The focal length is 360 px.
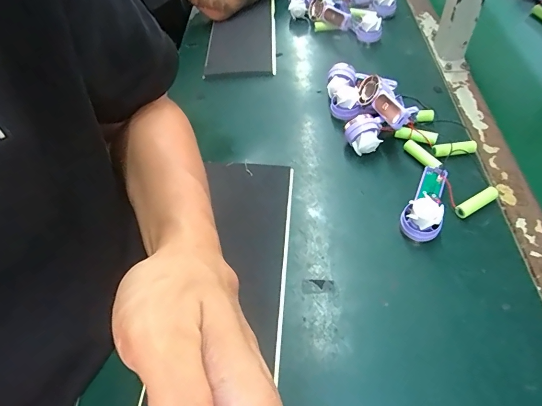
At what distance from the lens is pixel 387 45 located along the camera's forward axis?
2.104 ft

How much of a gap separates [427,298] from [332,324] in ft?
0.305

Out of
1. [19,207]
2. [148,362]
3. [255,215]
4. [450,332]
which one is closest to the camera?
[148,362]

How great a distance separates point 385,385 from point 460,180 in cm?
25.1

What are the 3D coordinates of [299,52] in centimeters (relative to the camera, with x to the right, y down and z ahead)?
(4.9, -25.3, 61.0)

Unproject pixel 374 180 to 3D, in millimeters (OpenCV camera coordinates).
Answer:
(122, -27, 419)

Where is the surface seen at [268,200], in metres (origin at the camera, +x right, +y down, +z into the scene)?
(-0.002, -0.003, 0.400)

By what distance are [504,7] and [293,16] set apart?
0.410 meters

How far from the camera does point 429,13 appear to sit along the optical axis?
2.168 ft

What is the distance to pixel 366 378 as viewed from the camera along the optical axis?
29.6 centimetres

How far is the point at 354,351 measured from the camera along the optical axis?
12.17 inches

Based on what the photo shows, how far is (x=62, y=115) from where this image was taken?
9.73 inches

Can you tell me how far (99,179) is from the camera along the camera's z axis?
28.4cm

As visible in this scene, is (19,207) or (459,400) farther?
(459,400)

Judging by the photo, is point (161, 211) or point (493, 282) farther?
point (493, 282)

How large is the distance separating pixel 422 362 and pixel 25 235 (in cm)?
31.1

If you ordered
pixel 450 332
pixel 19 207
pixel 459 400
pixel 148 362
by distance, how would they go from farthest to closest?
pixel 450 332 → pixel 459 400 → pixel 19 207 → pixel 148 362

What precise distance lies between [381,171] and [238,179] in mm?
169

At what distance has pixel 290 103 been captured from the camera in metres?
0.528

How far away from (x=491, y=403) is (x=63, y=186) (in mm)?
356

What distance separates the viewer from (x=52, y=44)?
22.8 cm

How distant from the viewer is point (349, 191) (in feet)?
1.367

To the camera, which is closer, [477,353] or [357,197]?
[477,353]
